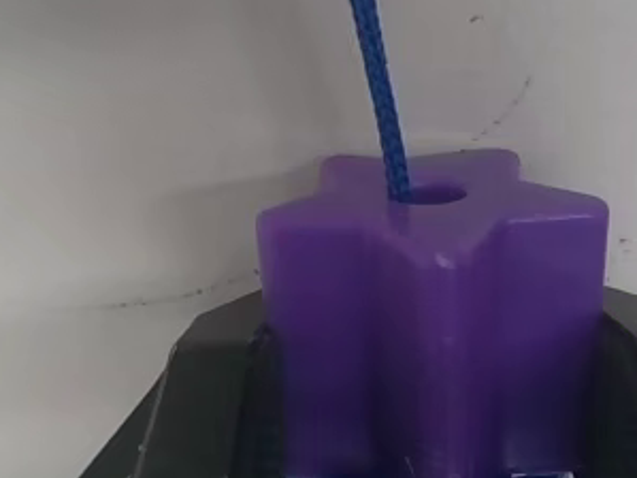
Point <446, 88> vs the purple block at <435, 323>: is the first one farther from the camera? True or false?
True.
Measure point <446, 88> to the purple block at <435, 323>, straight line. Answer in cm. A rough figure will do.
Somewhere around 3 centimeters.
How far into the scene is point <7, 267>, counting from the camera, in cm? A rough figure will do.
About 11 centimeters.
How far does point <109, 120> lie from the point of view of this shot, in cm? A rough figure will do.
About 10 centimeters from the camera.
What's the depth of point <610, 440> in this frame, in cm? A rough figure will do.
It's roughly 8 centimeters from the lens.
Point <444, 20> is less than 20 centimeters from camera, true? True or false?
True.
